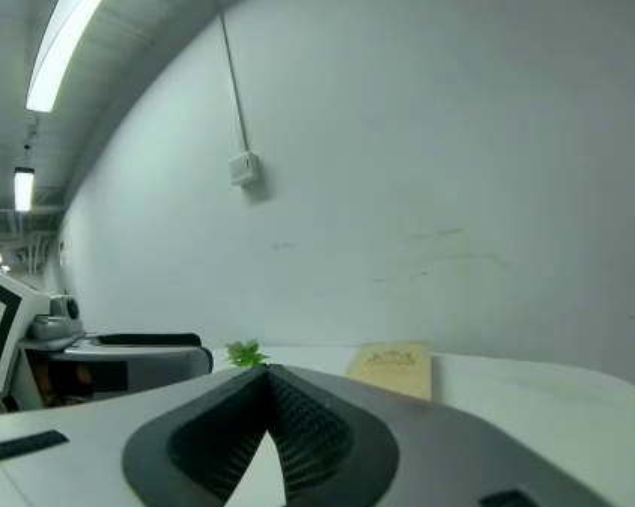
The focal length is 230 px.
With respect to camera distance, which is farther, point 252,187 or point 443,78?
point 252,187

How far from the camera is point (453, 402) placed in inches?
13.41

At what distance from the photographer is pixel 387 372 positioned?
40.3 cm

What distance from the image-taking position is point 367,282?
24.25 inches

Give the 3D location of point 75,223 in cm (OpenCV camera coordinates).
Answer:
(-281.9, -39.1, 175.8)

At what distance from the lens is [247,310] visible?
778 millimetres

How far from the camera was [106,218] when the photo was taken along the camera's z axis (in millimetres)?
1285

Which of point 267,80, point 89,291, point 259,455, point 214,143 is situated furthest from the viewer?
point 89,291

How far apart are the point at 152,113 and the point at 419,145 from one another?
1346 mm

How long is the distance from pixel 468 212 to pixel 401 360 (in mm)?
368

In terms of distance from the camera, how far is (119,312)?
1295mm

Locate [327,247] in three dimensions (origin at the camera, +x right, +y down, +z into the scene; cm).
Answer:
(2.8, -1.7, 65.2)

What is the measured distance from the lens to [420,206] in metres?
0.55

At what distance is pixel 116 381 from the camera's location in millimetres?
95

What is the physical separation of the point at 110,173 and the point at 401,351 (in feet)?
6.69

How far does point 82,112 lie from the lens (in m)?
1.19

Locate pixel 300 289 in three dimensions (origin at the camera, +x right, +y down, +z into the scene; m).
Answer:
(-0.051, 0.111, 0.693)

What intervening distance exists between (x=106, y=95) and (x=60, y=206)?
2.46 meters

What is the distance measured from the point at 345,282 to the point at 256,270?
1.003 feet

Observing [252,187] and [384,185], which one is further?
[252,187]

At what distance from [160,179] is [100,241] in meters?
1.15

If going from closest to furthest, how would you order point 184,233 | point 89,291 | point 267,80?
1. point 267,80
2. point 184,233
3. point 89,291

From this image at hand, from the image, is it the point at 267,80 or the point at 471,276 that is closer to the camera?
the point at 471,276
